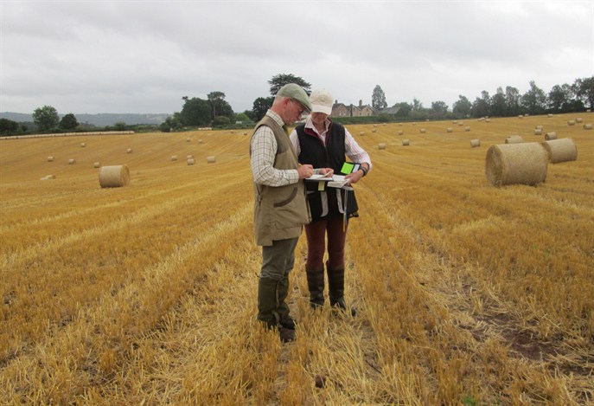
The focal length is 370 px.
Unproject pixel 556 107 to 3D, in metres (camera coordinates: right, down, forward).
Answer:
(47.78, -17.52, 67.38)

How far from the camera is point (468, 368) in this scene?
3.05 m

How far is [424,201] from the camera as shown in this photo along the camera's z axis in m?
10.4

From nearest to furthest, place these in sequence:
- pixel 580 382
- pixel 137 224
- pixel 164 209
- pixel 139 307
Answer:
pixel 580 382 → pixel 139 307 → pixel 137 224 → pixel 164 209

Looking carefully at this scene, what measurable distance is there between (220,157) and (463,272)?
36.0m

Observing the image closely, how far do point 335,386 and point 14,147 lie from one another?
6257 cm

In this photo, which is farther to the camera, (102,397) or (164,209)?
(164,209)

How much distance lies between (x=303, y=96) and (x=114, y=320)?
127 inches

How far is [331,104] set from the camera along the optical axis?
3.89m

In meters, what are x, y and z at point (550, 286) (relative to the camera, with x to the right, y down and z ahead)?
(2.95, 0.97, 4.26)

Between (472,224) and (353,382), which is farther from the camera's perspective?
(472,224)

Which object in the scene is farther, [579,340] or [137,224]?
[137,224]

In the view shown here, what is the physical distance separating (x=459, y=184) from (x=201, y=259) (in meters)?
9.63

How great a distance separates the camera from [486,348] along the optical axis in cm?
333

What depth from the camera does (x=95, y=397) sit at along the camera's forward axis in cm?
280

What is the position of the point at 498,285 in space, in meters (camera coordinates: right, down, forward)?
(2.54, 1.04, 4.61)

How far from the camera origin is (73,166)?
40062mm

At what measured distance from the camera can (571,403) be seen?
2.60 metres

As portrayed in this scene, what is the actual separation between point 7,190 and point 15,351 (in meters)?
22.2

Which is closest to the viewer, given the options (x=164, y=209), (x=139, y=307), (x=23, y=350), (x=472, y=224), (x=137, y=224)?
(x=23, y=350)

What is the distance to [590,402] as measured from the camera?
2.66m

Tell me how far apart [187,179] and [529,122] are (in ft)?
146

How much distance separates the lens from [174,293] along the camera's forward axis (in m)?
4.73
